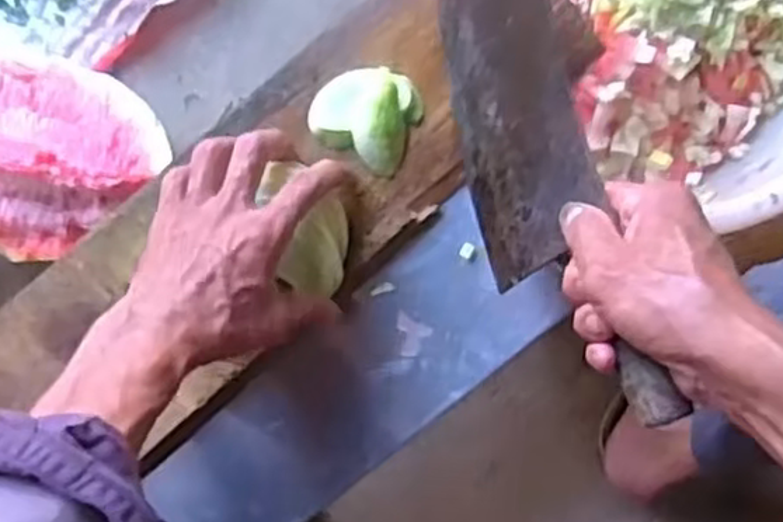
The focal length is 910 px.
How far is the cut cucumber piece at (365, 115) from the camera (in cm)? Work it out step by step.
Endpoints: (314, 95), (407, 150)
Physical span ≈ 7.1 cm
Span in the image = √((407 - 314)² + (150 - 95)²) = 108 px
Depth = focal length · physical span / span in the image = 910 · 7.1 / 108 = 59.8 cm
